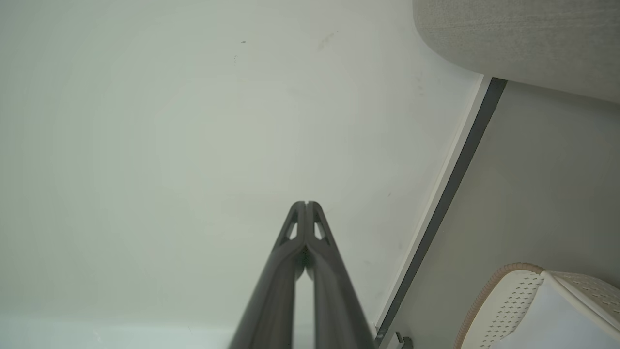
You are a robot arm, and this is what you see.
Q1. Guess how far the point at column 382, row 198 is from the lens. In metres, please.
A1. Roughly 0.686 metres

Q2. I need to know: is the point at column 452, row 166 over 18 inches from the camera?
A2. Yes

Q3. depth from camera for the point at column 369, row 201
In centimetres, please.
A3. Roughly 68.8 centimetres

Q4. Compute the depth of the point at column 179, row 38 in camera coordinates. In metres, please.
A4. Roughly 0.453 metres

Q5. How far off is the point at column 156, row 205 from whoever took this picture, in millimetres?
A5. Roughly 645 millimetres

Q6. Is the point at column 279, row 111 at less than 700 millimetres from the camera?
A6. Yes

